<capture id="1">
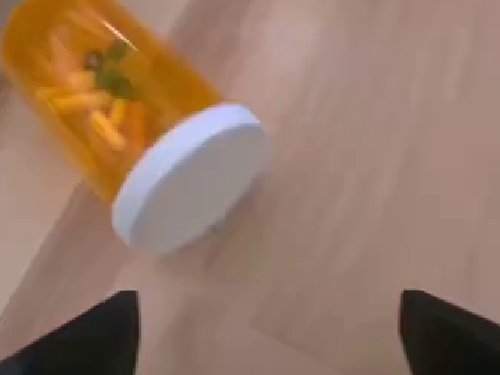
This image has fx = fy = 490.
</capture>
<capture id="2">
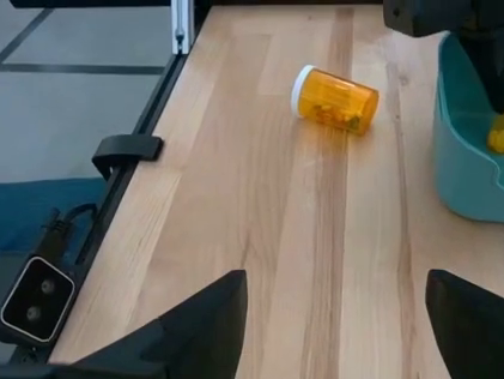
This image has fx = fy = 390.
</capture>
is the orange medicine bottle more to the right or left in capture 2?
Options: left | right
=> right
